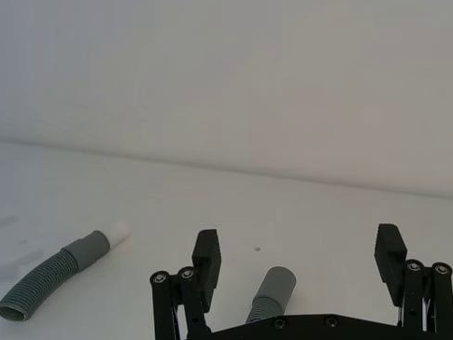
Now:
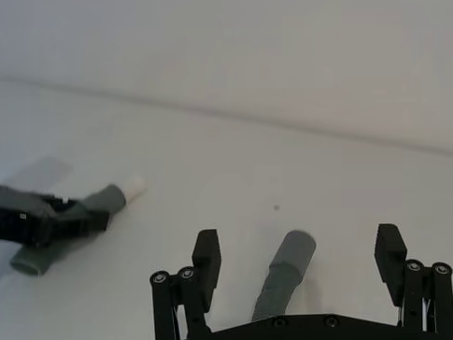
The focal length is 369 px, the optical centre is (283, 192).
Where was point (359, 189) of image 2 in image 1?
[335, 228]
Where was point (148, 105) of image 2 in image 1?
[133, 155]
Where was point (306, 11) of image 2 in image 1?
[280, 70]
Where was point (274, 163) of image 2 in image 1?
[254, 207]
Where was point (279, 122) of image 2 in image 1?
[259, 169]
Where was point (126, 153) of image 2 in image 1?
[112, 201]
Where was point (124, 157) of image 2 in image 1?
[110, 204]
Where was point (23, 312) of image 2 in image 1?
out of view
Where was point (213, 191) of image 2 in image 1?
[196, 234]
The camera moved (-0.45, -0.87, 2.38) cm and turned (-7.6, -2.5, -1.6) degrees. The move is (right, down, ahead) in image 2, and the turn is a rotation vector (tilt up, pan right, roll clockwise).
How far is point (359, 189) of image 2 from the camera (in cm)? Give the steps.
In image 1: (335, 228)
Lens distortion: small
Without the rotation = (335, 228) rotated by (7.6, 2.5, 1.6) degrees = (351, 181)
Parallax in x = 351 − 359 = -8 px, too small to triangulate
Estimated depth ≈ 40.6 cm
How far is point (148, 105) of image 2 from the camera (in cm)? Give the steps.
In image 1: (133, 155)
Lens distortion: small
Without the rotation = (133, 155) rotated by (7.6, 2.5, 1.6) degrees = (150, 102)
Parallax in y = 102 − 105 = -3 px, too small to triangulate
Estimated depth ≈ 52.6 cm
